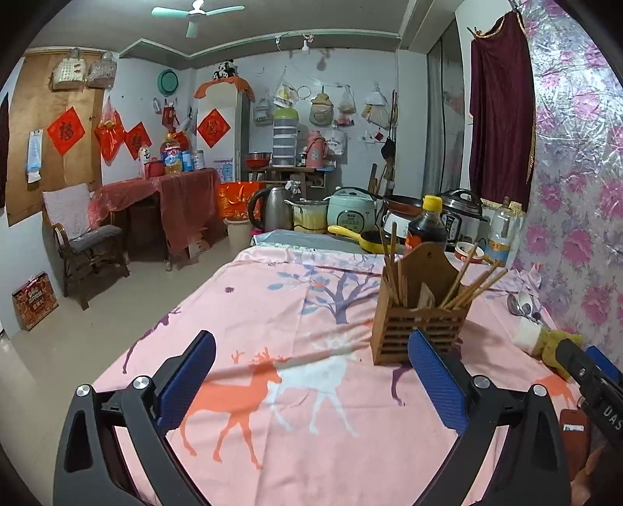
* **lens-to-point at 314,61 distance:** 1.94 metres
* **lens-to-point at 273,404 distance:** 0.29 metres
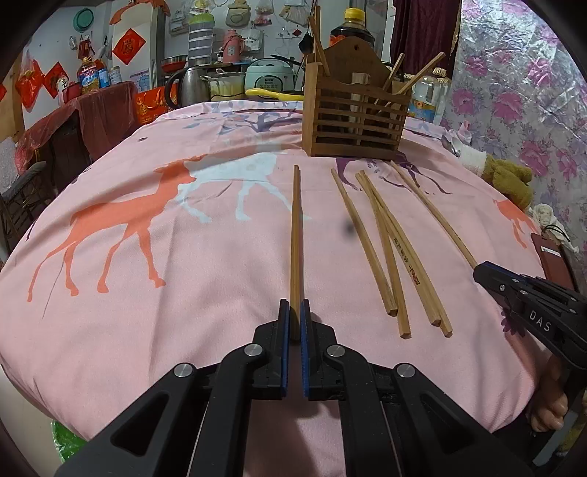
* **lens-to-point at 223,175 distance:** 0.24 metres
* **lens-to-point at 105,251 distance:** 0.14 metres
